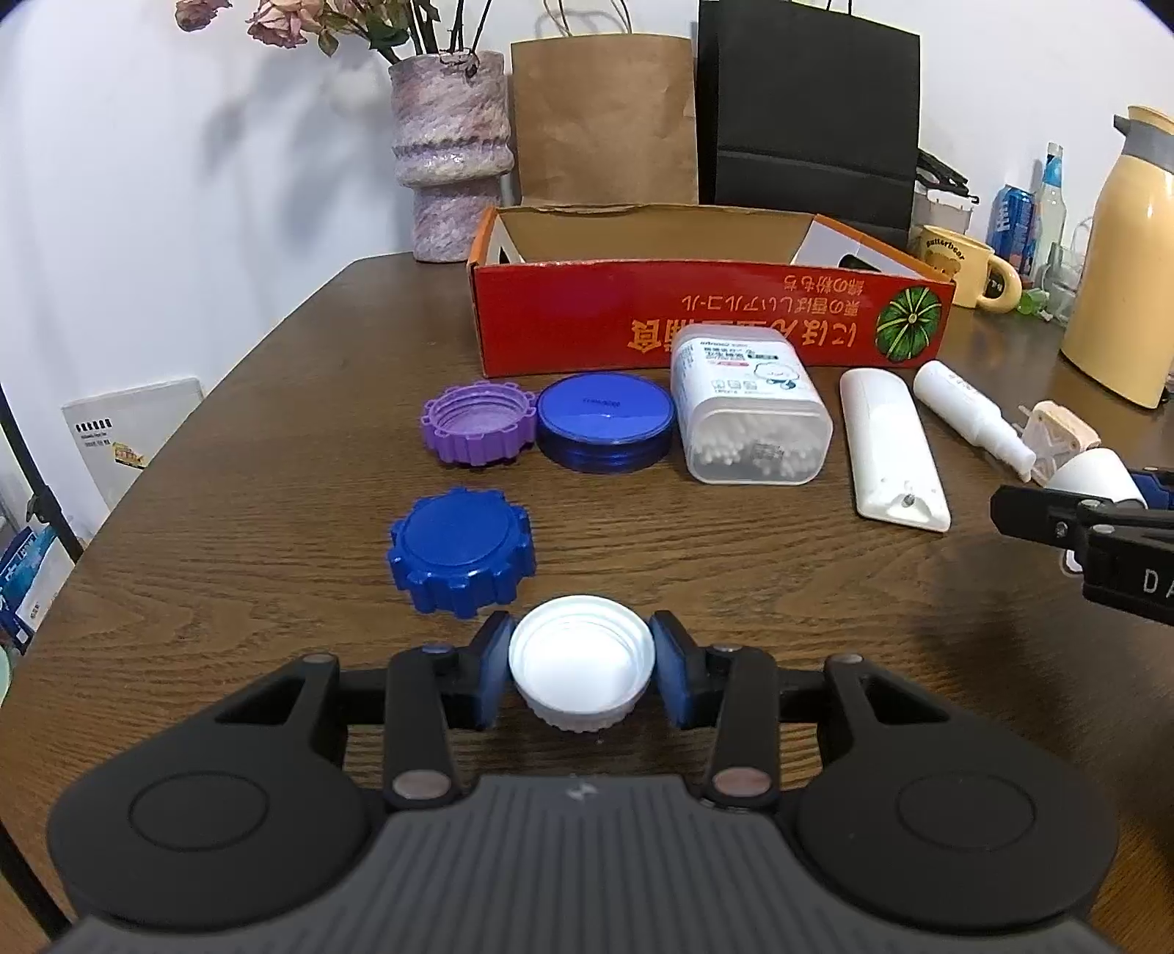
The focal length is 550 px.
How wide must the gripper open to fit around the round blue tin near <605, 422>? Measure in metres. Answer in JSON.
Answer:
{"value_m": 0.061}
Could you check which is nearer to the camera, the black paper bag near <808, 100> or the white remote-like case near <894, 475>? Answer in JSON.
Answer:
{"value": "white remote-like case"}
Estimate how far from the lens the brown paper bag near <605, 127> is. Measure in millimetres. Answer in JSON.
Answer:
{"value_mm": 514}
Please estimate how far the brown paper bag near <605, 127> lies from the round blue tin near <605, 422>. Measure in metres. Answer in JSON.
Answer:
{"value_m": 0.459}
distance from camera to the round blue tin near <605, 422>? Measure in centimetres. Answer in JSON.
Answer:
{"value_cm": 24.6}
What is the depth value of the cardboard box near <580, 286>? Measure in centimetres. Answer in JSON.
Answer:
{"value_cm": 29.0}
